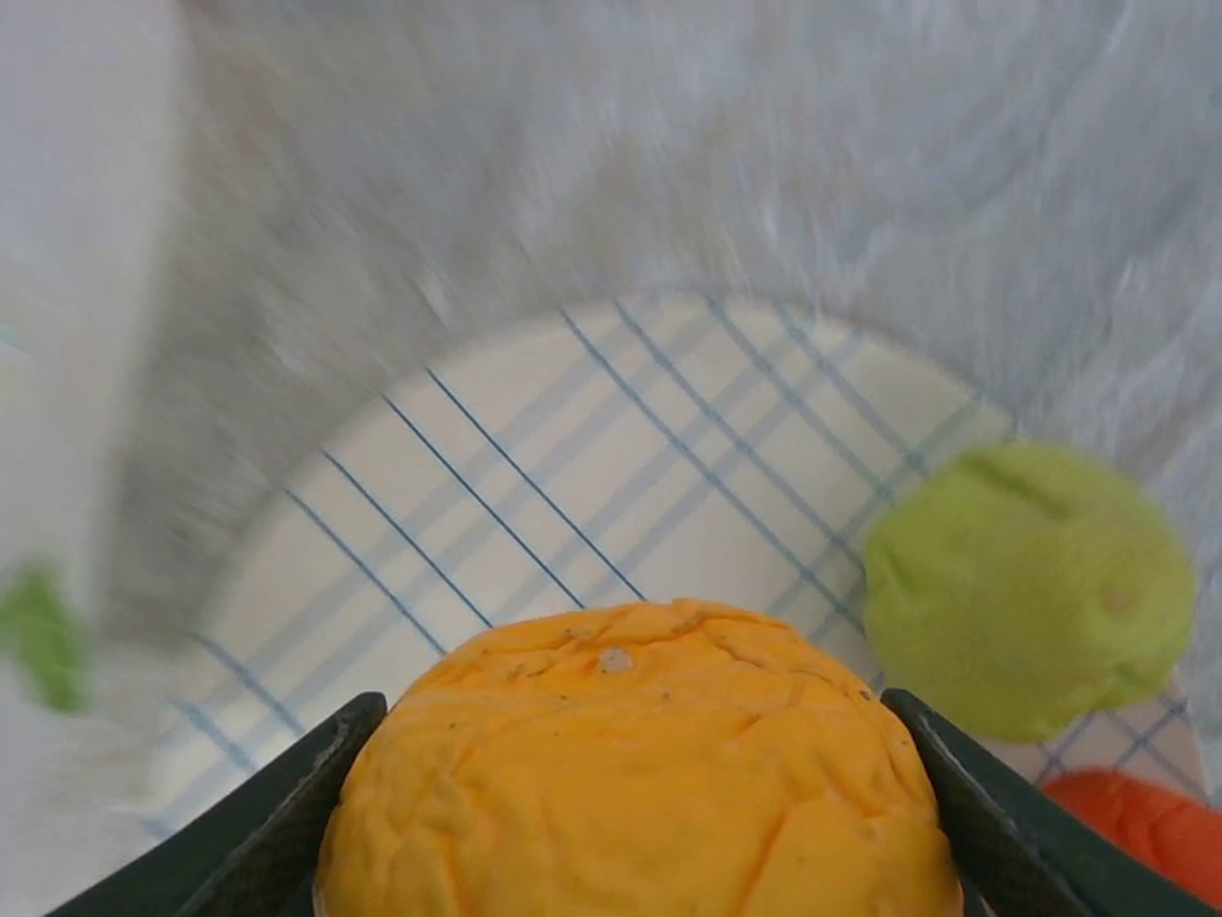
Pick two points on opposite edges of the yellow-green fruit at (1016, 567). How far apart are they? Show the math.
Real size: about 6.3 cm
Edge pixels: (967, 449), (1078, 717)
Size in pixels = sqrt((1078 - 967)^2 + (717 - 449)^2) = 290 px
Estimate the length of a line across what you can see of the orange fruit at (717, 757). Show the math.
Real size: about 5.8 cm
Edge pixels: (358, 757), (917, 757)
Size in pixels = 917 - 358 = 559 px
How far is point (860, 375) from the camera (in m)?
0.205
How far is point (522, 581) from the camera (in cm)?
18.8
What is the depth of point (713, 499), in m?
0.198
